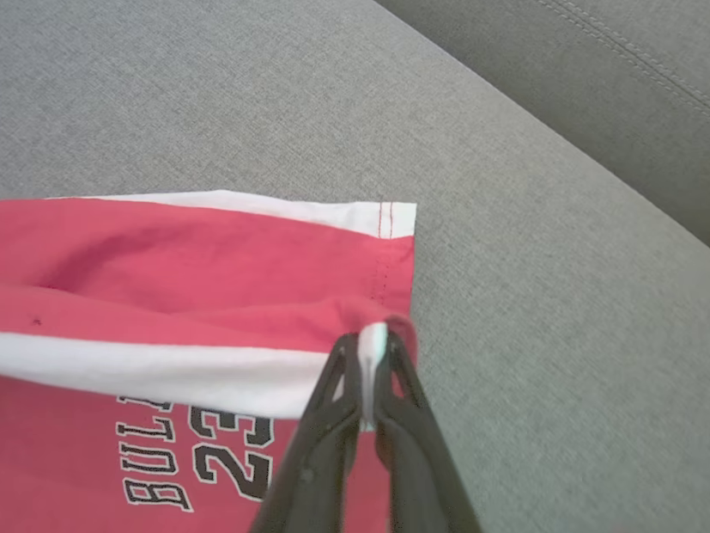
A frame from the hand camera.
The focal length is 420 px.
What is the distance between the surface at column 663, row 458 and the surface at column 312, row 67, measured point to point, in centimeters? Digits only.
27.9

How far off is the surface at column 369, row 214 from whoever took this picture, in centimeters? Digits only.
21.6

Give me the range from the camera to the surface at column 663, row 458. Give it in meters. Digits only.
0.188

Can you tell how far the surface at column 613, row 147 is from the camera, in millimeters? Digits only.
355

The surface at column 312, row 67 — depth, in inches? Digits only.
10.3

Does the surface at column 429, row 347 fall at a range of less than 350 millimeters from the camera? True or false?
True

